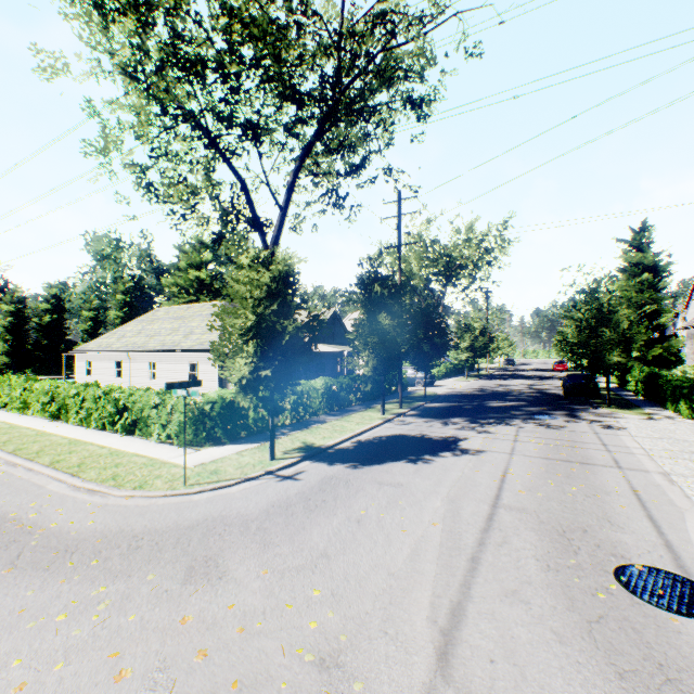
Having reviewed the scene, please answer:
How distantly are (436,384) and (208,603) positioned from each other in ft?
99.5

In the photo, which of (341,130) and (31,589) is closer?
(31,589)

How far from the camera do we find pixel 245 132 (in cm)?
1941

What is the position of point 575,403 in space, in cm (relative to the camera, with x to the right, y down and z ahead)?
(1379, 344, 2097)

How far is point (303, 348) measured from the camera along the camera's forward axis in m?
11.2

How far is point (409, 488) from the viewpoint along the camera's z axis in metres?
8.22

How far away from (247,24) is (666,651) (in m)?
20.6

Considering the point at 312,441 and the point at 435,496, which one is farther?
the point at 312,441

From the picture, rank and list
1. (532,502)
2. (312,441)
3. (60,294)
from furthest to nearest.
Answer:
(60,294)
(312,441)
(532,502)

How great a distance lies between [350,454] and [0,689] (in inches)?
329

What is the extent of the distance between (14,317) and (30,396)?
147 feet

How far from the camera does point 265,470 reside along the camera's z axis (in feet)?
30.4

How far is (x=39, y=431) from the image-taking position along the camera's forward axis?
14070 mm

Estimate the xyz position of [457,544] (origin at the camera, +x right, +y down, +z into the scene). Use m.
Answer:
(1.84, 3.31, 5.80)

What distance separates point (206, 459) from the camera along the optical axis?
10.2 metres

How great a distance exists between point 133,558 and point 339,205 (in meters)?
22.3

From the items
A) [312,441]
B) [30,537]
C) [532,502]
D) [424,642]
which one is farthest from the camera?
[312,441]

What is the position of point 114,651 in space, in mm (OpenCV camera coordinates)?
(-2528, 3306, 3771)

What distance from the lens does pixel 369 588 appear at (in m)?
4.75

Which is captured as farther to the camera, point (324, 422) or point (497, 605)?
point (324, 422)

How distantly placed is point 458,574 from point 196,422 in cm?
941

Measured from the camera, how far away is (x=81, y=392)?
1505 cm

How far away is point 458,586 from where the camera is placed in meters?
4.78
